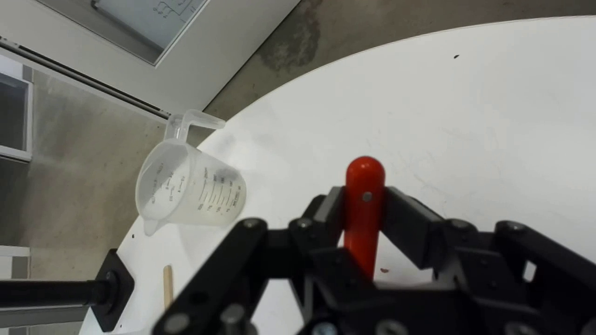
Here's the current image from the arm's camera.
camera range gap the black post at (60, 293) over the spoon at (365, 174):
29 centimeters
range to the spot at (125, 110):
218 centimeters
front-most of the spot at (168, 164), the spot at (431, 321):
the spot at (431, 321)
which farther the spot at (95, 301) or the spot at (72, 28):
the spot at (72, 28)
